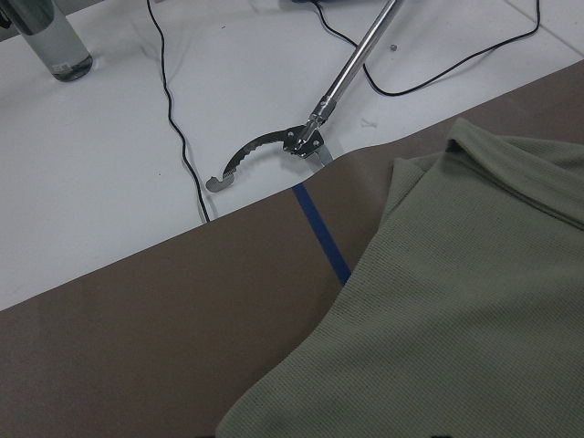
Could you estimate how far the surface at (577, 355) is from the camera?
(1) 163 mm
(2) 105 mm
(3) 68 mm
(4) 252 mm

(4)

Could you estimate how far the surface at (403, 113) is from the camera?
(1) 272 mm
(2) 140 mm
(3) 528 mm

(3)

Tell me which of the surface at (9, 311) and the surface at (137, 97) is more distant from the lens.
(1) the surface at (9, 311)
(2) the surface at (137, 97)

(2)

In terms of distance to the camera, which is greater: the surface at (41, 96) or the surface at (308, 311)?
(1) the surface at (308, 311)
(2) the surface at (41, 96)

(2)

